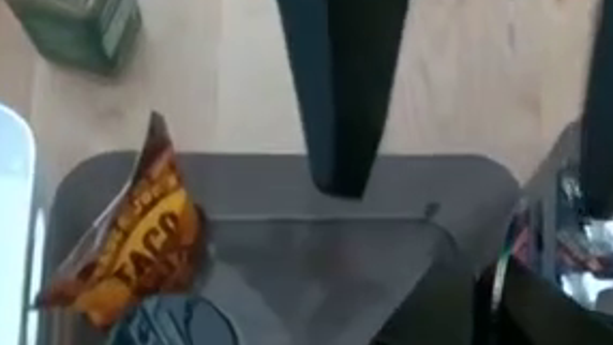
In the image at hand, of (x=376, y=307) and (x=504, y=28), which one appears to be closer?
(x=376, y=307)

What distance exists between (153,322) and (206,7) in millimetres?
221

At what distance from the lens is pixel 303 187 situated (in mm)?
339

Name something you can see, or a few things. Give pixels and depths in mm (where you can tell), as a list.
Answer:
- white tray [16,148]: 318 mm
- orange chip packet [131,245]: 265 mm
- smoky clear bin [273,200]

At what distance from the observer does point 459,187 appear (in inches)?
12.79

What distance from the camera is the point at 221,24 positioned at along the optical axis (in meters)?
0.401

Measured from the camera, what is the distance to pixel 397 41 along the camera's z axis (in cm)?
13.8

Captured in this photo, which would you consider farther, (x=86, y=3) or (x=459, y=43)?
(x=459, y=43)

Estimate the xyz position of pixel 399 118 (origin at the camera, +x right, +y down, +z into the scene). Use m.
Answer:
(0.054, -0.030, 0.390)

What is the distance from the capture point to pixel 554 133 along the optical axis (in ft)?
1.285

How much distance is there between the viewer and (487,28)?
1.348ft

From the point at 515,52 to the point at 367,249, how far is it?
0.504 ft

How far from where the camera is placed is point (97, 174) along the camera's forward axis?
0.291m

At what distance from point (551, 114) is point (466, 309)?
343 mm

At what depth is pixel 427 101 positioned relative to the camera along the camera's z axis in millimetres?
394

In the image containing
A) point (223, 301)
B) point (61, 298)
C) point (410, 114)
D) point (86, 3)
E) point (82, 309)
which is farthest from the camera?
point (410, 114)

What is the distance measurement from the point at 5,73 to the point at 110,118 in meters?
0.059

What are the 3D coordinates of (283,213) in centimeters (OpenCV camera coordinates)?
(-1.0, 2.1, 36.2)
